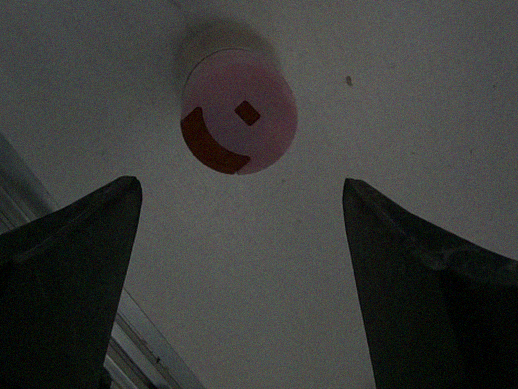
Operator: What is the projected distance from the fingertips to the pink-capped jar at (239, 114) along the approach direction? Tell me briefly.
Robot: Still 32 millimetres.
